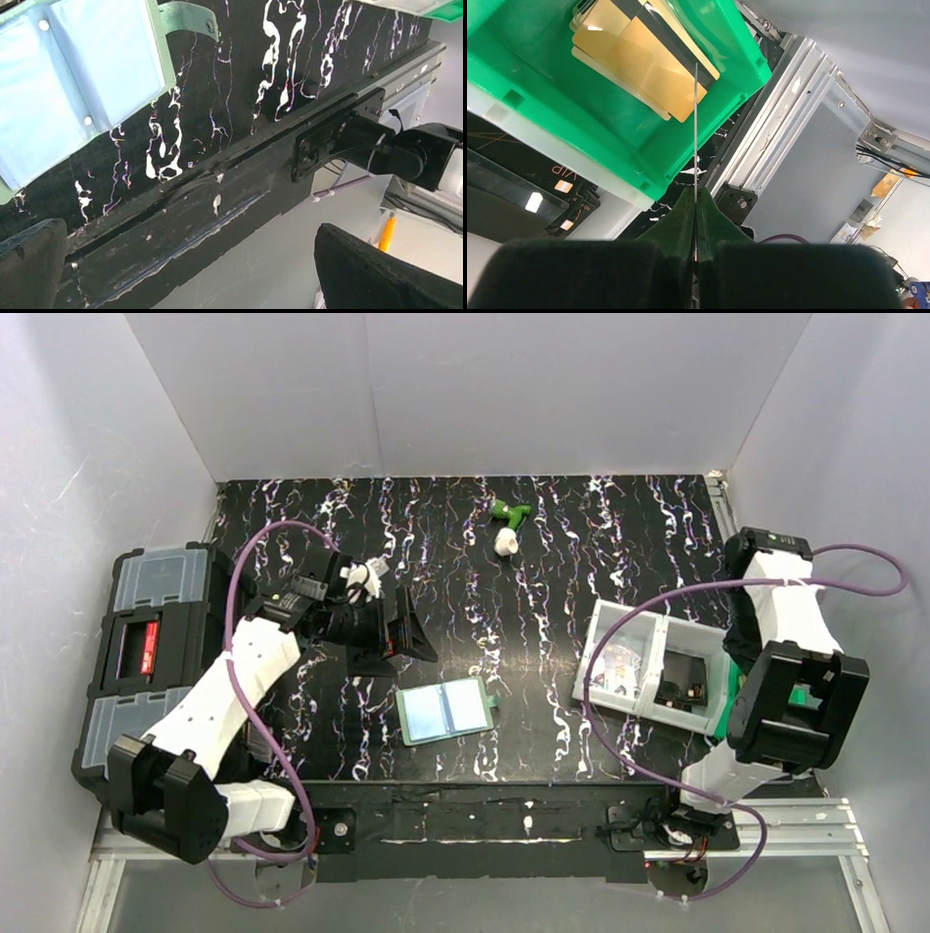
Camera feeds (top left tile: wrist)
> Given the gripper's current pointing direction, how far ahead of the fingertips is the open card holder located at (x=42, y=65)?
roughly 12.9 centimeters
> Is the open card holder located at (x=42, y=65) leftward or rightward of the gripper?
left
